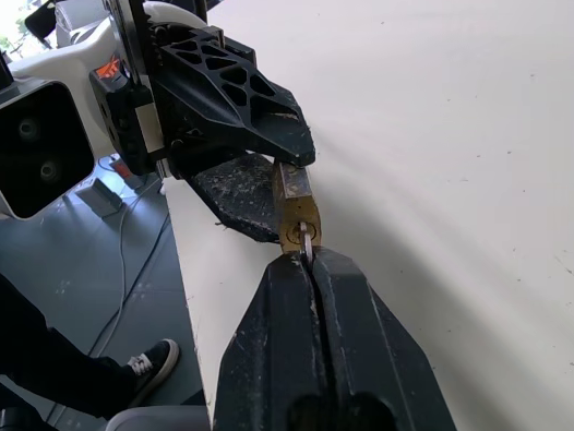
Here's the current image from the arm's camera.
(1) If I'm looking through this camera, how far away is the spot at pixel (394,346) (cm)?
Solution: 6.5 cm
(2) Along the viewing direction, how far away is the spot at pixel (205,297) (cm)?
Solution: 25.7 cm
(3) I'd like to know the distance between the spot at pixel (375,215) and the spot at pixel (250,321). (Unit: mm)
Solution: 178 mm
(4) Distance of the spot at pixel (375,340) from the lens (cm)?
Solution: 6.5 cm
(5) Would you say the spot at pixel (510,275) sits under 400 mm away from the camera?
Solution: yep
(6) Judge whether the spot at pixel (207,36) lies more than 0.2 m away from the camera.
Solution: nope
